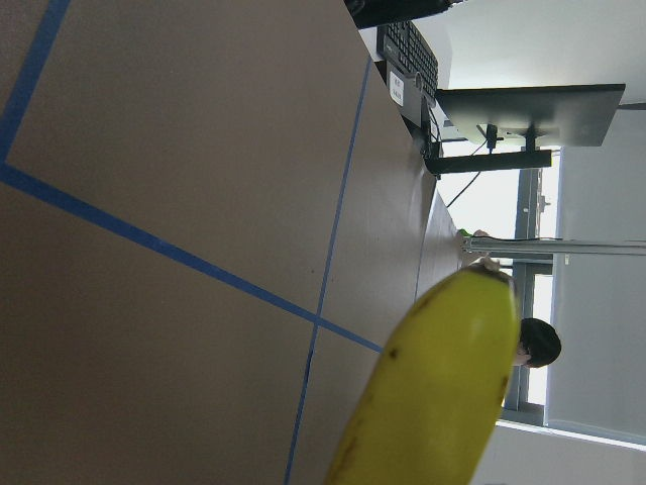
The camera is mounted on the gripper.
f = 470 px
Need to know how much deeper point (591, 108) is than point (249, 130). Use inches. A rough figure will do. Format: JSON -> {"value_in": 17}
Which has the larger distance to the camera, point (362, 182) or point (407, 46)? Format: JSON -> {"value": "point (407, 46)"}
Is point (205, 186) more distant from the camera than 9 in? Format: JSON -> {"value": true}
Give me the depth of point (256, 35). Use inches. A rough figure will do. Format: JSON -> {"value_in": 17}
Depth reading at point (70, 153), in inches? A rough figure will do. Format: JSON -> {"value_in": 11}
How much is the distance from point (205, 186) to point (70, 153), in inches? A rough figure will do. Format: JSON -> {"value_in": 5}
